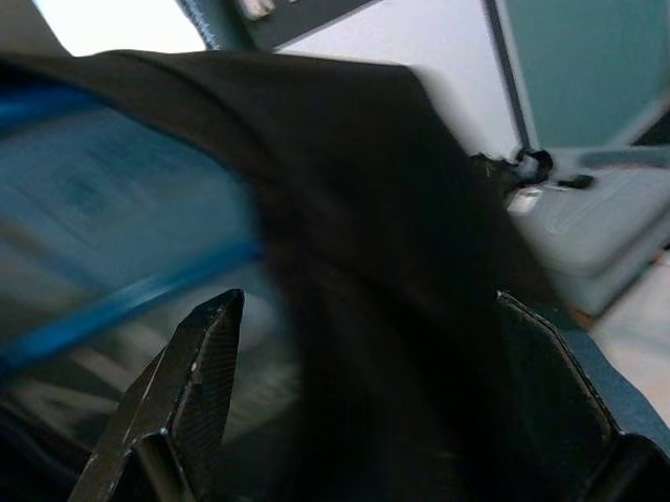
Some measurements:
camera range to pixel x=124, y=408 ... 7.2 cm
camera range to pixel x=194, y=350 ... 8.2 cm
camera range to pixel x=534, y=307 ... 9.4 cm
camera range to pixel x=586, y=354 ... 8.0 cm
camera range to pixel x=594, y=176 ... 101.6 cm
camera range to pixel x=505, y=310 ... 10.4 cm
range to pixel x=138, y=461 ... 6.6 cm
